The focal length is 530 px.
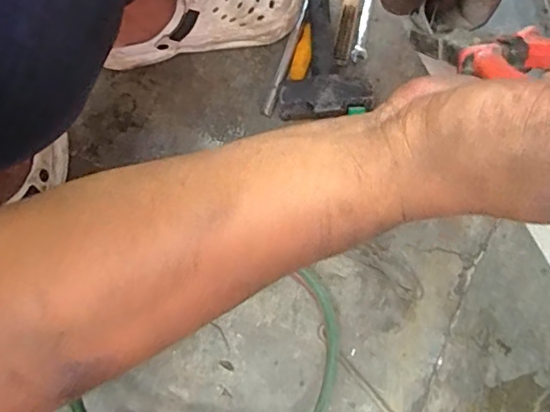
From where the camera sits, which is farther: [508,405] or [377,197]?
[508,405]

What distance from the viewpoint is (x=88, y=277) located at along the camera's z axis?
0.766 ft

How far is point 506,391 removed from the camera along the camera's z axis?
2.213 feet

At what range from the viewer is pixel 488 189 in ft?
0.673

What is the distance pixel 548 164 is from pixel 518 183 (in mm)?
14

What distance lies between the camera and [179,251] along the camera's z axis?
232 millimetres

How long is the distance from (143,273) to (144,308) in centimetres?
1.5

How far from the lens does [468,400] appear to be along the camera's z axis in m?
0.677

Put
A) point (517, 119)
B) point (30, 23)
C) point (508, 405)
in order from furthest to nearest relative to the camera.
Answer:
point (508, 405), point (30, 23), point (517, 119)

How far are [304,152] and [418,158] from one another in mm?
51

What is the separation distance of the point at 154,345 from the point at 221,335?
47.2 centimetres

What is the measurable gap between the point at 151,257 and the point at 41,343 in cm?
5.5

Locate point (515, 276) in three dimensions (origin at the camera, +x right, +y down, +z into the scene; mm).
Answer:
(321, 94, 697)

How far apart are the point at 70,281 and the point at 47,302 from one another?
12 millimetres

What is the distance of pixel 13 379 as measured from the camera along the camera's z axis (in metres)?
0.231

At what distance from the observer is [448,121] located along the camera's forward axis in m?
0.205

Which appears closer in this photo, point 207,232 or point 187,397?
point 207,232

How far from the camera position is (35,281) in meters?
0.231

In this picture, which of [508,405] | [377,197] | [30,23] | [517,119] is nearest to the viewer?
[517,119]

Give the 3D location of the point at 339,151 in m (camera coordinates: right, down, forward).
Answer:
(0.029, -0.024, 0.232)

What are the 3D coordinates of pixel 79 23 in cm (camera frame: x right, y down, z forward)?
(-12.1, -11.4, 33.3)

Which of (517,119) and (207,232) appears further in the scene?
(207,232)

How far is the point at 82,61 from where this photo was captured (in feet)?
1.168
